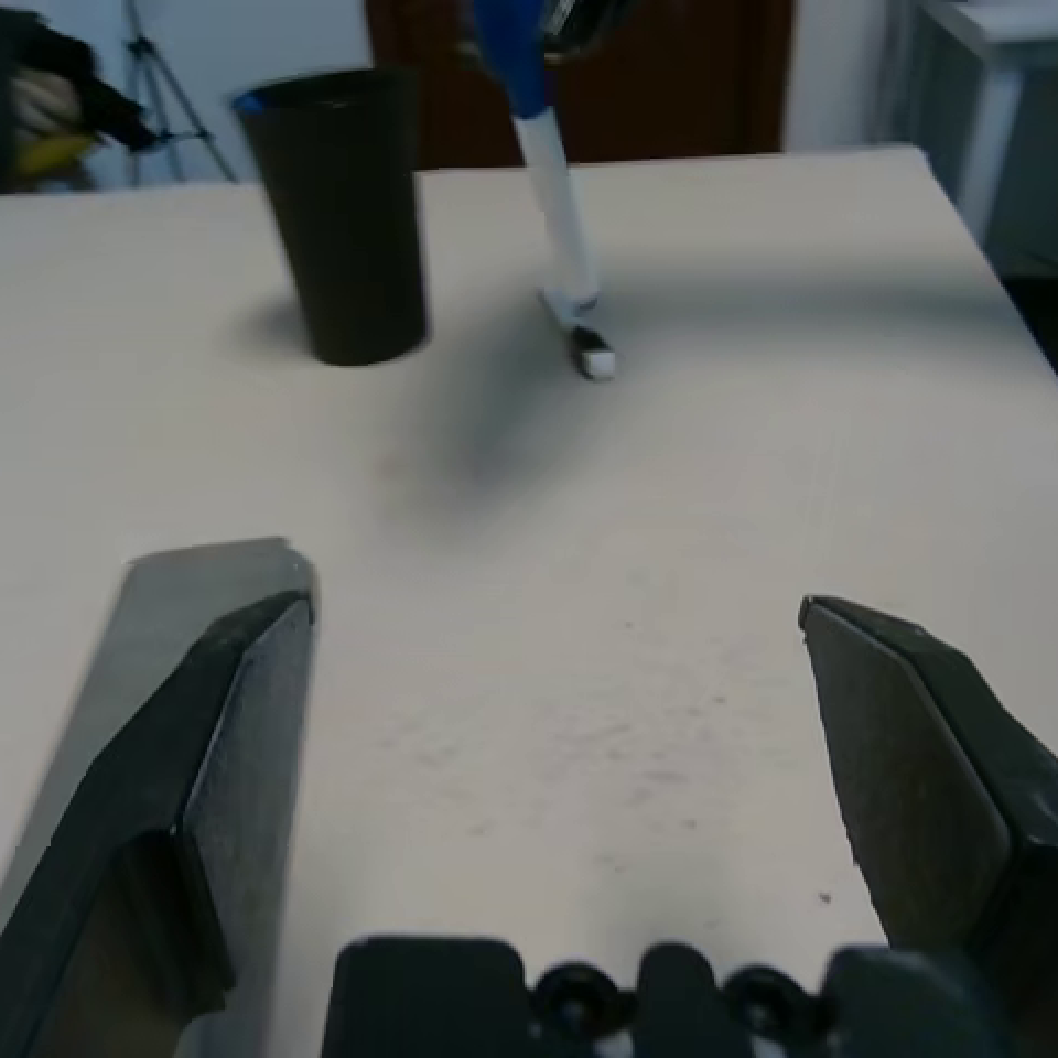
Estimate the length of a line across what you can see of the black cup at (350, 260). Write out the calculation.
Real size ≈ 12.9 cm
Endpoints: (321, 76), (366, 362)
Size in the image = √((366 − 321)² + (362 − 76)²) = 290 px
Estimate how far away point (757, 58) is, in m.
1.573
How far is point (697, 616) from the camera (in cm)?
24.4
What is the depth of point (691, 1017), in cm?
6.0
